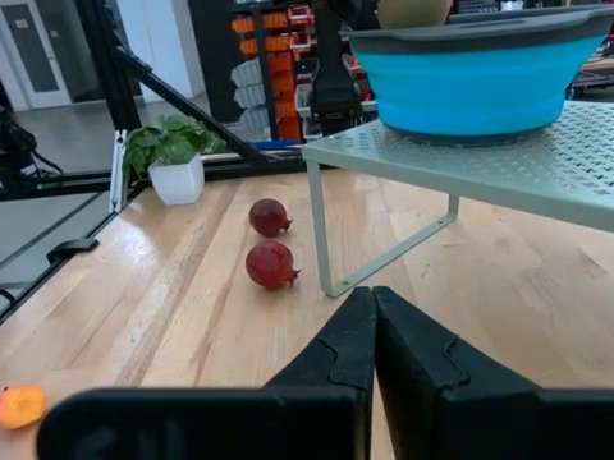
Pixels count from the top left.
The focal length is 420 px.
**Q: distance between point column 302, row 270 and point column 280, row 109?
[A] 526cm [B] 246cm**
B

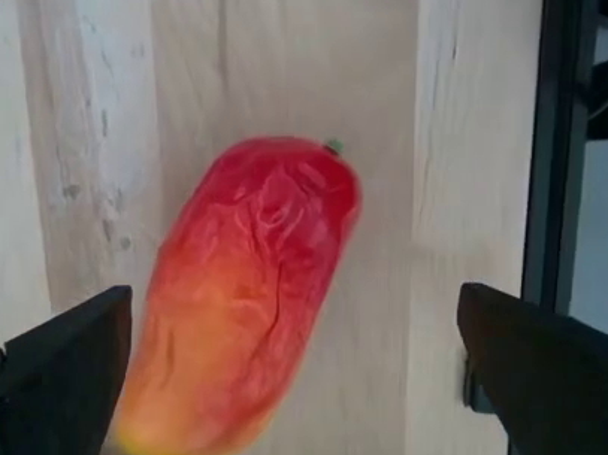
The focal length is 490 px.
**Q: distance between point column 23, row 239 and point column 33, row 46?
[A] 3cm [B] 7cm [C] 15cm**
B

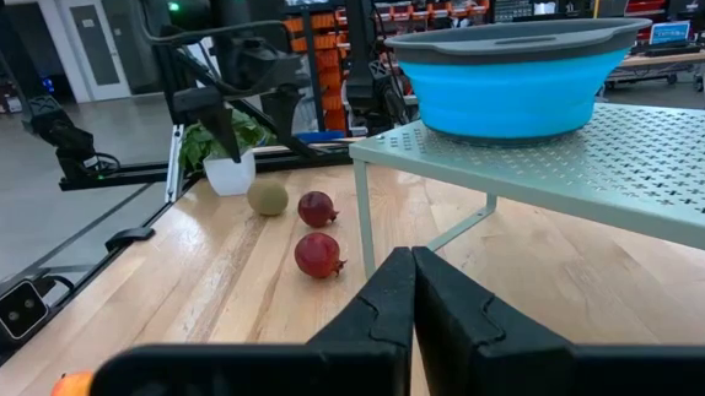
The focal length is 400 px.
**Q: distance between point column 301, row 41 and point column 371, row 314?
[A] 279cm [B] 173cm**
A

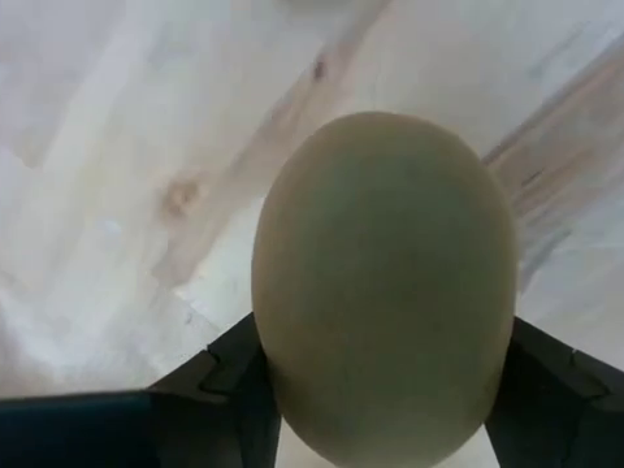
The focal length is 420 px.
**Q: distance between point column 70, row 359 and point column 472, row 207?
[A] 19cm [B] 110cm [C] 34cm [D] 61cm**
A

